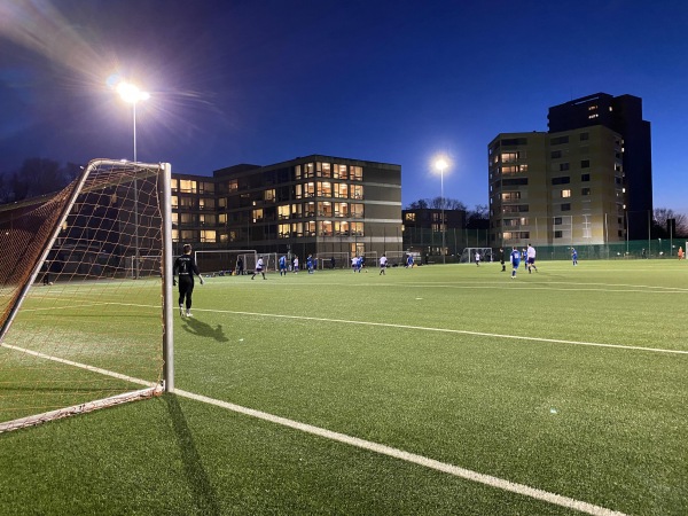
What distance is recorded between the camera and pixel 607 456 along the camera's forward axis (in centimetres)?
341

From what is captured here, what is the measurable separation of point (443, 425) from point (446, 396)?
34.6 inches

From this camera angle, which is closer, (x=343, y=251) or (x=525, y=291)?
(x=525, y=291)

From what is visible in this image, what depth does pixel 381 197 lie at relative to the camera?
77.6 meters

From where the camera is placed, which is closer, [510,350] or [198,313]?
[510,350]

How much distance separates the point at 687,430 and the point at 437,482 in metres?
2.38

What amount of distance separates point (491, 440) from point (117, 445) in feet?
9.93

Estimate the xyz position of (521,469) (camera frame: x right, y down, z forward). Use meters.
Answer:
(1.22, 1.46, 3.21)

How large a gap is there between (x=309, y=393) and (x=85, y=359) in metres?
4.22

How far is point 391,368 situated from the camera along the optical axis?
242 inches

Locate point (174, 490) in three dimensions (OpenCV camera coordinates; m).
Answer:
(-1.11, 1.52, 3.04)

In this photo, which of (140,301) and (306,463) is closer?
(306,463)

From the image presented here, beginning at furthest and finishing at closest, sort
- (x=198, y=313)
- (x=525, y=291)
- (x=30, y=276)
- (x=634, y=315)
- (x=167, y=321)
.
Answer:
(x=525, y=291)
(x=198, y=313)
(x=634, y=315)
(x=167, y=321)
(x=30, y=276)

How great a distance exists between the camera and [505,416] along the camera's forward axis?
14.0 ft

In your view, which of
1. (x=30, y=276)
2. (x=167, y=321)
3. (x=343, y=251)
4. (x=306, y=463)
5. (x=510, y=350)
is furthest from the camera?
(x=343, y=251)

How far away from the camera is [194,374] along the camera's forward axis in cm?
611

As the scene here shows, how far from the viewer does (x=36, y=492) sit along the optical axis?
3.04 meters

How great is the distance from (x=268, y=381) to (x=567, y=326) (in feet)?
21.6

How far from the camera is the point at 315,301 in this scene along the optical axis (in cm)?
1581

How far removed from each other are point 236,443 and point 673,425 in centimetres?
369

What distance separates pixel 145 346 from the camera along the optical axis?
827 cm

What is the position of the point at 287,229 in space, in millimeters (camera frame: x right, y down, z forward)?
(-9156, -4532, 74875)

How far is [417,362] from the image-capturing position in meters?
6.44
